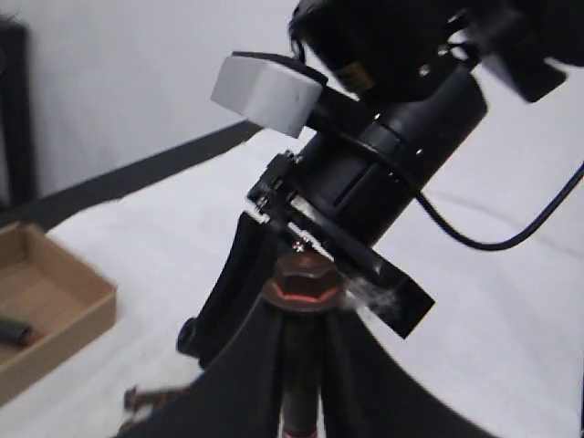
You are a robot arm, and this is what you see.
The camera's distance to the bolt at pixel x=302, y=284 comes out to 4.1 inches.
In this photo, of the point at x=124, y=406 and the point at x=411, y=157, the more distant one is the point at x=124, y=406.
The point at x=410, y=317 and the bolt at pixel x=302, y=284 sit about 4.1 inches from each other.
The segment joining the point at x=411, y=157 and the point at x=451, y=377 has a length of 14.0 inches.
Comparing how far the point at x=451, y=377 and the point at x=410, y=317 are from the camera, the farther is the point at x=451, y=377.
Comparing how far the point at x=366, y=349 and the point at x=326, y=198 are from the camera, the nearer is the point at x=366, y=349.
In camera coordinates, the point at x=253, y=234 has a depth of 9.3 inches.
